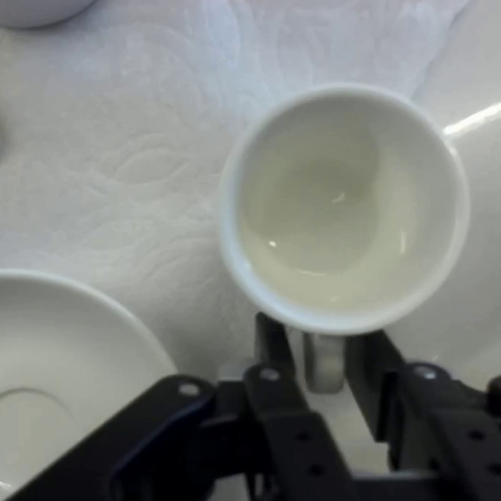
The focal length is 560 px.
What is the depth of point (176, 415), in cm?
11.0
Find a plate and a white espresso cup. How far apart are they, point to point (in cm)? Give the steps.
Plate: at (8, 357), depth ~ 19.3 cm
White espresso cup: at (344, 199), depth ~ 18.4 cm
Gap in the image plane ~ 12.5 cm
Depth gap = 19.3 - 18.4 = 0.9 cm
Distance = sqrt(gap in the image plane**2 + depth gap**2) = sqrt(12.5**2 + 0.9**2) = 12.5 cm
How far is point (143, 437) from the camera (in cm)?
10.3
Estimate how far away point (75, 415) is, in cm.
19.7
